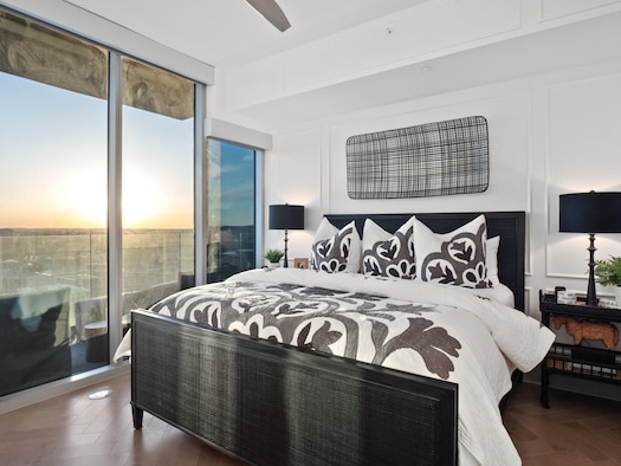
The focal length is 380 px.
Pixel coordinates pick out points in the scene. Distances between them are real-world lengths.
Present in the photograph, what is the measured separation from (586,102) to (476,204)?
1.14 m

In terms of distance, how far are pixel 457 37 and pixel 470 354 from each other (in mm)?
2276

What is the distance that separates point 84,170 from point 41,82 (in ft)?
2.35

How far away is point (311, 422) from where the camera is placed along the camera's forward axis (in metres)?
1.64

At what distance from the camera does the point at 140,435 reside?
7.96ft

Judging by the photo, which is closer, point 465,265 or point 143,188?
point 465,265

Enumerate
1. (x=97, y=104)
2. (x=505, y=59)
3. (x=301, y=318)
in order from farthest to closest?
(x=97, y=104), (x=505, y=59), (x=301, y=318)

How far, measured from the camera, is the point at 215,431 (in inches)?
79.8

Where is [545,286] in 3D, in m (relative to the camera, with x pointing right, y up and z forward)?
(1.93, -0.44, 2.95)

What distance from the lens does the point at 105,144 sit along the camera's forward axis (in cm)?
343

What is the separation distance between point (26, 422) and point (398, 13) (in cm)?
398

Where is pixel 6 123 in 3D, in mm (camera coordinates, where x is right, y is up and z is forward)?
(-2181, 792, 2858)

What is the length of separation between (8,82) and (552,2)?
3.79m

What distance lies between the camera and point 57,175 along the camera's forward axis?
3.14 meters

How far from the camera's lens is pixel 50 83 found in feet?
10.1

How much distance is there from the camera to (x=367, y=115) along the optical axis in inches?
158

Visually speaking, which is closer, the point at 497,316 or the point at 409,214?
the point at 497,316

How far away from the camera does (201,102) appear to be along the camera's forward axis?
4.16 m

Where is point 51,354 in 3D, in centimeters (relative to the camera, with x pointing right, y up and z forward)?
(-203, -95, 313)

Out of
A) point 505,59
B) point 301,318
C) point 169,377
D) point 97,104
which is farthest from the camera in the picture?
point 97,104

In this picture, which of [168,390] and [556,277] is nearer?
[168,390]

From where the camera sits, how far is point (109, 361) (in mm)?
3482

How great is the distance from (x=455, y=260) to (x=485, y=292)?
13.7 inches
